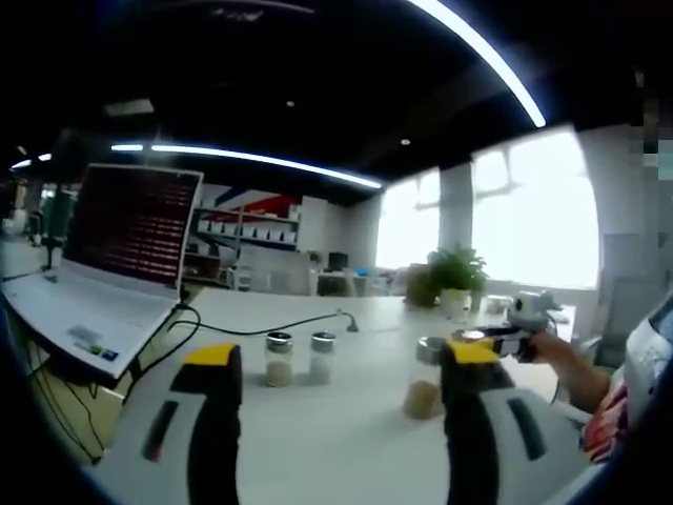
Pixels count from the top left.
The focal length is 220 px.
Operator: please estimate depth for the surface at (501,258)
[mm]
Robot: ~2101 mm
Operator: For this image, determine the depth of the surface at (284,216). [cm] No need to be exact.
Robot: ~517 cm
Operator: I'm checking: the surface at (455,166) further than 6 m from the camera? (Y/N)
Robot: N
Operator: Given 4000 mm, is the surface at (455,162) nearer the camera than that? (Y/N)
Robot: Y
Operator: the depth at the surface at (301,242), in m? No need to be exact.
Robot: ~5.18 m
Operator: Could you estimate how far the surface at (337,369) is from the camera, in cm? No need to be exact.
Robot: ~41 cm
